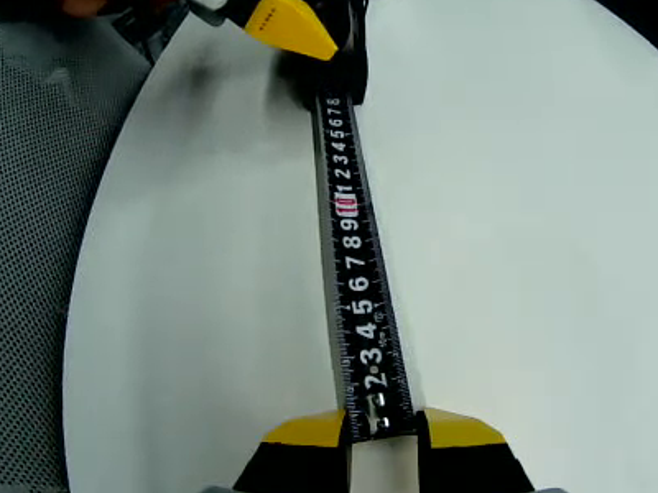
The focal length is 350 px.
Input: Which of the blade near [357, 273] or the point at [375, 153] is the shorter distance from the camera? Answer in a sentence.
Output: The blade near [357, 273] is the nearer one.
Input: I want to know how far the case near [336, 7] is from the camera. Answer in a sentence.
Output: It's 15.8 centimeters away.
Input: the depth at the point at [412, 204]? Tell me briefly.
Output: Maybe 16.8 centimeters.
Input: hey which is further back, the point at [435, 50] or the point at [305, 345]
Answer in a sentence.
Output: The point at [435, 50] lies farther out.
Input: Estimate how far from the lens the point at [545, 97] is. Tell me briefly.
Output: 19.8 centimeters from the camera.
